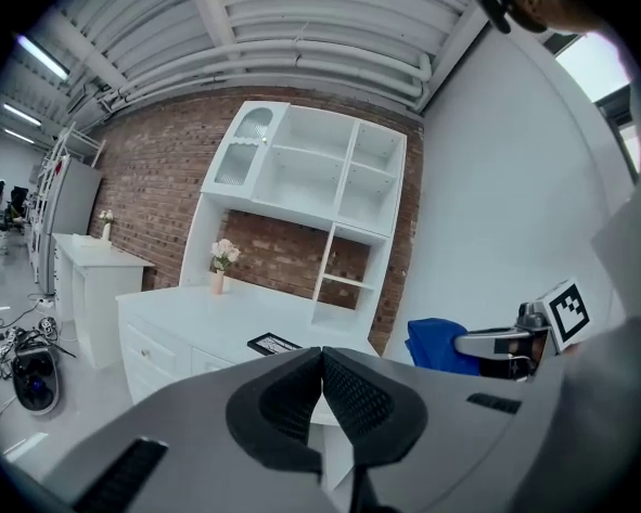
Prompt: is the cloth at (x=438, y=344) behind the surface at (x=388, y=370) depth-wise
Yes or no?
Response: Yes

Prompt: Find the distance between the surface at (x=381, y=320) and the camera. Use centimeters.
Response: 104.7cm

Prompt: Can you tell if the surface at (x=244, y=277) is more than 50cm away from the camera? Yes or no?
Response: Yes

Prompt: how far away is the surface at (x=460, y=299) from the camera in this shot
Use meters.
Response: 0.599m

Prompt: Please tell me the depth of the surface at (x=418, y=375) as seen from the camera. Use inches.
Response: 2.5in

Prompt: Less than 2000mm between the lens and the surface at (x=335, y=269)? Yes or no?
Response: Yes

